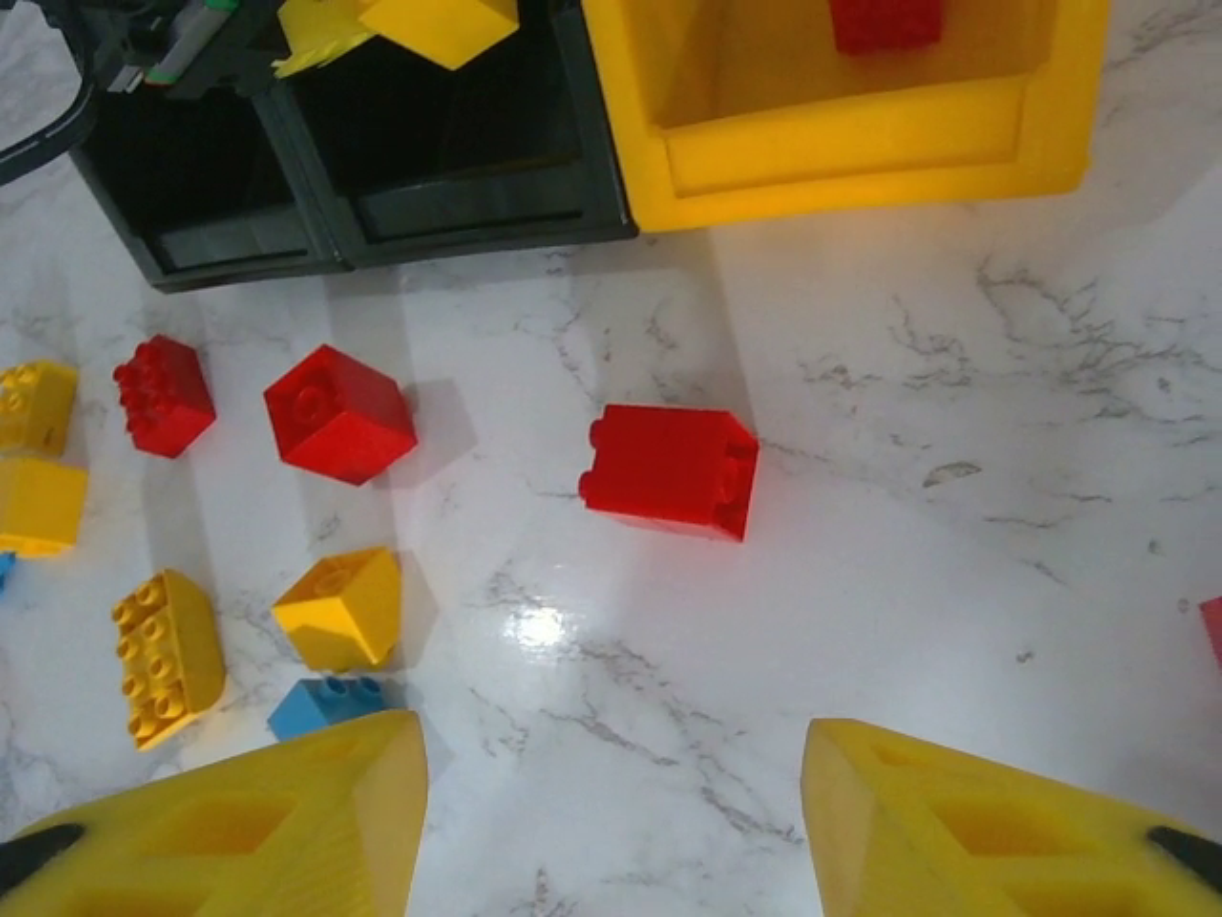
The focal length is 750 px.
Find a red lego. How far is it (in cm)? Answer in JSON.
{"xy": [673, 469], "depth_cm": 20.5}
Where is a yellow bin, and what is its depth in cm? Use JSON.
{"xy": [745, 119], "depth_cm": 20.6}
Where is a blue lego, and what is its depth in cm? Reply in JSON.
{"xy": [316, 705], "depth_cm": 23.6}
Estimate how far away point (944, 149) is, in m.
0.191
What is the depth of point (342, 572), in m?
0.266
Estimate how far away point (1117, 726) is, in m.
0.174
